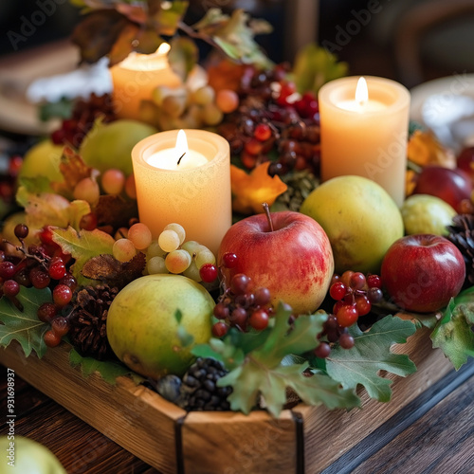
The point at x=24, y=282 has a depth from the camera of 739 millimeters.
The distance from the camera to the green grape at pixel x=139, y=235 comes out to 728 millimeters.
The pine cone at pixel x=92, y=321 is at a depth of 703 millimeters.
